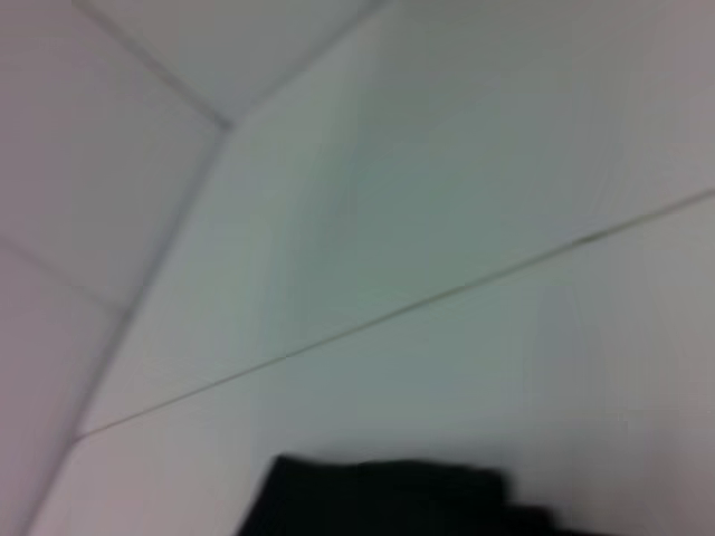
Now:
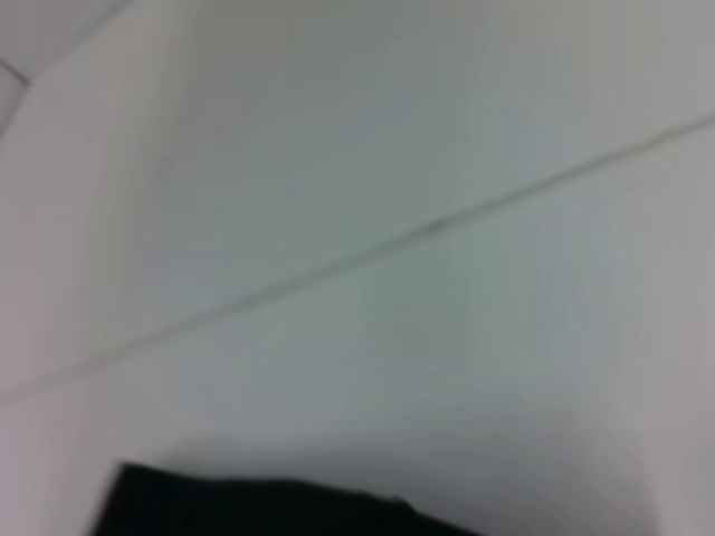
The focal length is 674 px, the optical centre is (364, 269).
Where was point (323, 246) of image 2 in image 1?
[490, 263]
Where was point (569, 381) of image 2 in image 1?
out of view
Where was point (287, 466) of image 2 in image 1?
[461, 452]
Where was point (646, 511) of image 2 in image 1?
out of view
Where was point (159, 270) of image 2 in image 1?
[345, 288]
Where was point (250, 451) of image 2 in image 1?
[429, 439]
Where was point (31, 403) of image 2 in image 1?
[243, 399]
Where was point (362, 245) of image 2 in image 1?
[526, 262]
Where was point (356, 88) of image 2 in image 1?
[520, 122]
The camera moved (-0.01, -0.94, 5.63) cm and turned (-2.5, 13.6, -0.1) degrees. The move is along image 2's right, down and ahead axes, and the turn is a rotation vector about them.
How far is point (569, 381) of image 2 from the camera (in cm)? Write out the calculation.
Match in image 1: out of view, so can't triangulate
Depth by eye ≈ 26.1 cm
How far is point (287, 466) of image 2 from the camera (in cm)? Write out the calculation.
Match in image 1: (461, 452)
Lens distortion: small
Corrected for the turn = (461, 452) rotated by (2.5, -13.6, 0.1) degrees = (300, 420)
Disparity in y = 420 - 466 = -46 px
Pixels from centre = 420 - 269 = 151 px
Depth = (focal length × move down - pixels from centre × move ahead) / disparity = (674 × (-0.94) - 151 × 5.63) / (-46) = (-633.56 - 850.13) / (-46) = -1483.69 / (-46) = 32.3 cm
